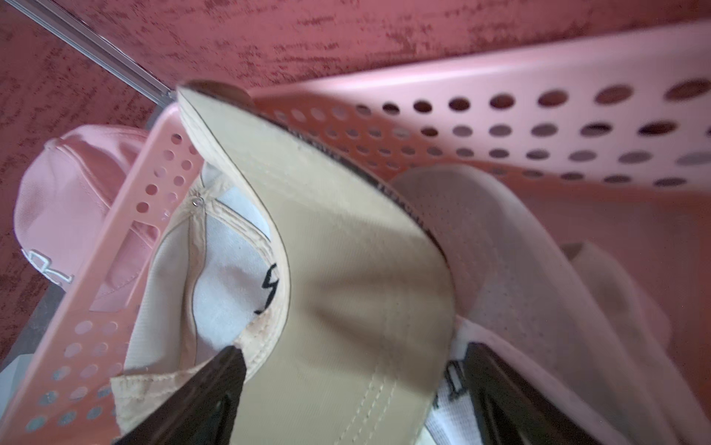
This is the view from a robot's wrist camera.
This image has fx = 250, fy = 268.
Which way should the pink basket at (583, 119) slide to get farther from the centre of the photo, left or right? right
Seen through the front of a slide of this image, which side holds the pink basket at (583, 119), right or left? right
